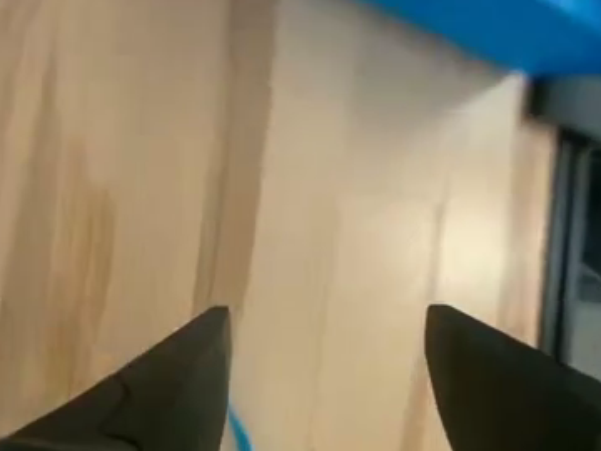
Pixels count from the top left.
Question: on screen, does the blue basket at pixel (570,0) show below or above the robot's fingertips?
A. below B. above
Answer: B.

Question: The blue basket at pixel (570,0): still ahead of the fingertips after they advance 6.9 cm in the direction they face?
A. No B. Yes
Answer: A.

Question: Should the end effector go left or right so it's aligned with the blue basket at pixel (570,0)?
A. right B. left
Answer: A.

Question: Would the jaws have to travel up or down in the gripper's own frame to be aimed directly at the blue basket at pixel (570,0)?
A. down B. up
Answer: B.

